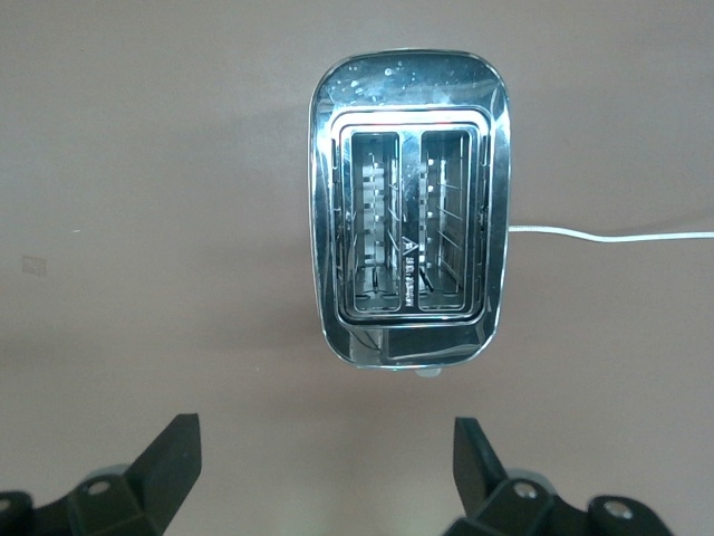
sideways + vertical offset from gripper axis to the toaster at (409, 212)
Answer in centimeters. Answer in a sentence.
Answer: It's 5.1 centimeters to the right and 8.3 centimeters up in the gripper's frame.
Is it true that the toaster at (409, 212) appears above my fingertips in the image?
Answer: Yes.
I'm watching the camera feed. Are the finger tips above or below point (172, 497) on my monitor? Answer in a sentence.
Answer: In the image, the finger tips are above point (172, 497).
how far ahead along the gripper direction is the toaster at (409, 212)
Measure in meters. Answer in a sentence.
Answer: The axial distance from the jaws to the toaster at (409, 212) is 0.180 meters.
